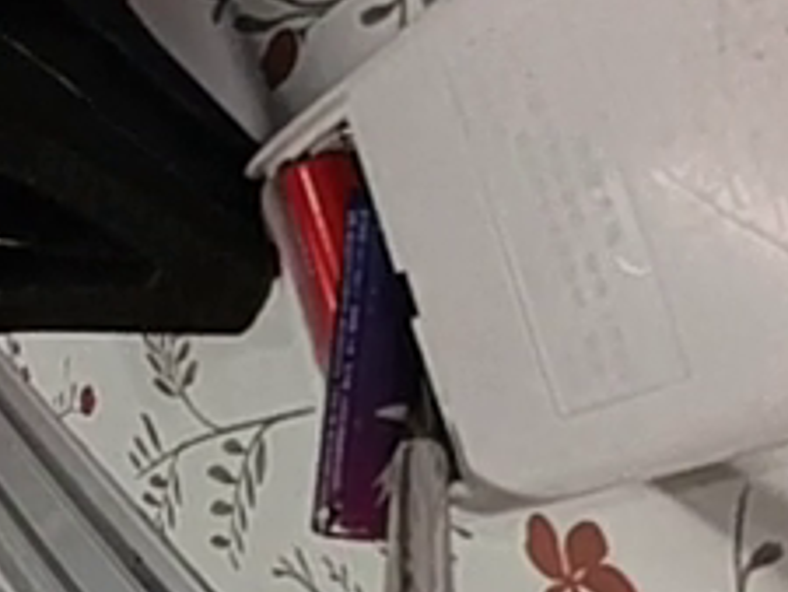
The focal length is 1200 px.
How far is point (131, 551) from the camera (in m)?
0.25
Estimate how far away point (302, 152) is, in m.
0.15
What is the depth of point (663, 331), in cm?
10.4
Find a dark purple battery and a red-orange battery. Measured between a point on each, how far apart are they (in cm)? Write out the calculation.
Dark purple battery: at (372, 355), depth ≈ 13.7 cm
Red-orange battery: at (316, 187), depth ≈ 14.4 cm
Gap across the image ≈ 2.2 cm
Depth gap = 14.4 − 13.7 = 0.7 cm
Distance = √(gap across the image² + depth gap²) = √(2.2² + 0.7²) = 2.3 cm
